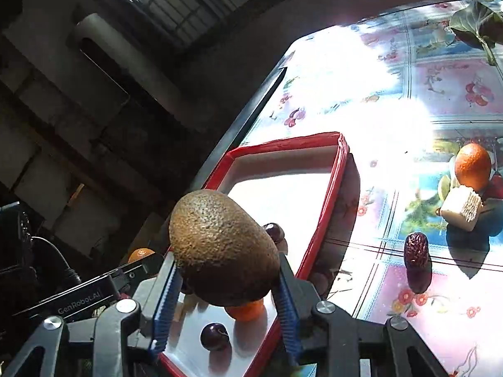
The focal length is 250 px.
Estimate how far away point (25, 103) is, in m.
1.437
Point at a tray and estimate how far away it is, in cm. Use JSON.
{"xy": [285, 182], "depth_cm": 31.0}
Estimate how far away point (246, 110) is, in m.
0.539
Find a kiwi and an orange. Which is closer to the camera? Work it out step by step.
Kiwi: at (228, 259), depth ≈ 9.8 cm
Orange: at (248, 311), depth ≈ 20.2 cm
Depths: 9.8 < 20.2
Answer: kiwi
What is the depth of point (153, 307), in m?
0.080
